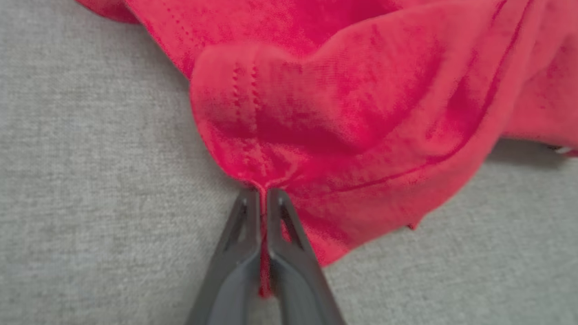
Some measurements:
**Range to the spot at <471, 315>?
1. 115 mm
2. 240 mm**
1

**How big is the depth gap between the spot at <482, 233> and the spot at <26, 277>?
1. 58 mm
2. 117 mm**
1

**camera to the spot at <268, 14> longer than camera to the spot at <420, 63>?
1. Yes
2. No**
1

